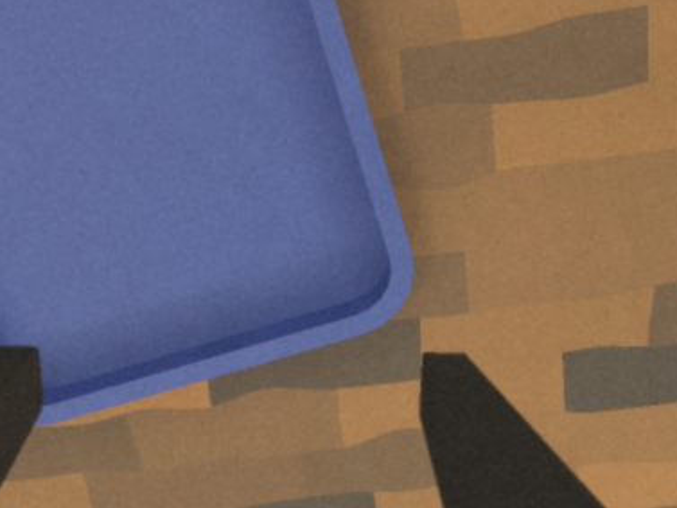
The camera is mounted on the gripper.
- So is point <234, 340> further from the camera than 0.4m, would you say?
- No
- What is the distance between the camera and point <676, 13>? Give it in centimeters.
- Roughly 26.7cm
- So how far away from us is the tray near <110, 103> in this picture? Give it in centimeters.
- Roughly 26.7cm
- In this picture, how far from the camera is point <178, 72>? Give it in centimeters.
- Roughly 26.4cm
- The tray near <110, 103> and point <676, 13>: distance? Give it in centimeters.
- Roughly 18.1cm
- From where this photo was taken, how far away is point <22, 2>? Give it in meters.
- Roughly 0.255m
